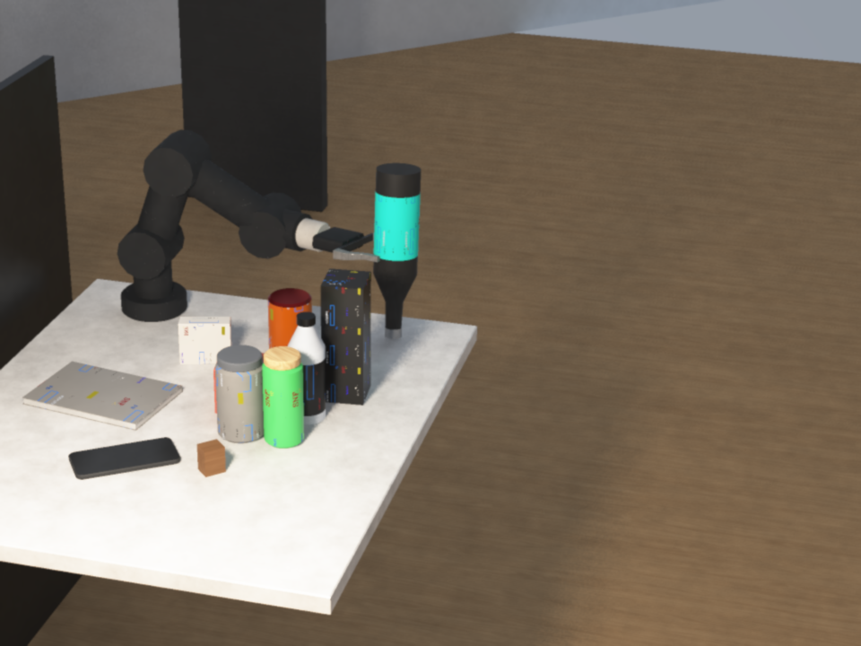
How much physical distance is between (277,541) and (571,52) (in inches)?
184.70

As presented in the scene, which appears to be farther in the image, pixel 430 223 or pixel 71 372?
pixel 430 223

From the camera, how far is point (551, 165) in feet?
18.888

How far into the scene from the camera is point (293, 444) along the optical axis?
272.9 cm

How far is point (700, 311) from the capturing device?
4751 millimetres

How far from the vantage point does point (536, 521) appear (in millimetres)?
3772

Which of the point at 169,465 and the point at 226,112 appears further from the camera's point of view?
the point at 226,112

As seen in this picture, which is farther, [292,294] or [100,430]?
[292,294]

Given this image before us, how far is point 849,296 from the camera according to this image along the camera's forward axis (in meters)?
4.859

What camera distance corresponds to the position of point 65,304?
332.2 cm

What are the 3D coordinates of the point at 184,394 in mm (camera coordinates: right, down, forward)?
(-403, 117, 2890)

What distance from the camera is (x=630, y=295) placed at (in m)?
4.839

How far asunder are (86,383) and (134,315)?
0.269 meters

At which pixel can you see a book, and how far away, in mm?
(103, 395), 2857 mm

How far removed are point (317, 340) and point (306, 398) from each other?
97mm

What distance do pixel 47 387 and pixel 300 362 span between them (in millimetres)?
462

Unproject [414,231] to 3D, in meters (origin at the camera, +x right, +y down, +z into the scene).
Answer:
(-0.027, -0.156, 2.992)

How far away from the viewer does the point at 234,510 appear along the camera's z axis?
256.5cm
